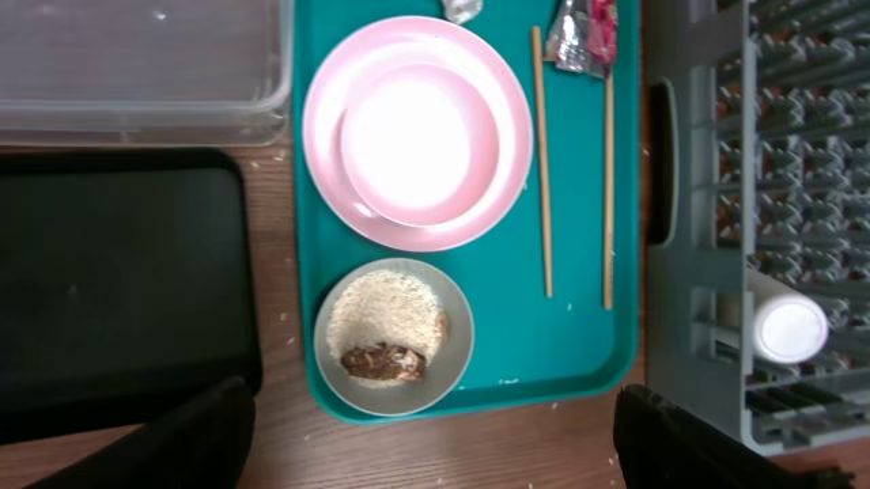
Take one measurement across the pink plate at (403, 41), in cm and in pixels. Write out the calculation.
Real span ≈ 18.6 cm
Opposite edges: (303, 133), (532, 133)
Apparent span = 532 - 303 = 229 px
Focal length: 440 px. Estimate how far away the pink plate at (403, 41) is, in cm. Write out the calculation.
Depth = focal length · real span / apparent span = 440 · 18.6 / 229 = 35.7 cm
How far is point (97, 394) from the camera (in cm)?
32.8
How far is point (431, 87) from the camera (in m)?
0.364
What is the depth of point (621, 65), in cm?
40.9
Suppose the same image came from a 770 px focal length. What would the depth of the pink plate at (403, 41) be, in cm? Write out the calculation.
Depth = focal length · real span / apparent span = 770 · 18.6 / 229 = 62.5 cm
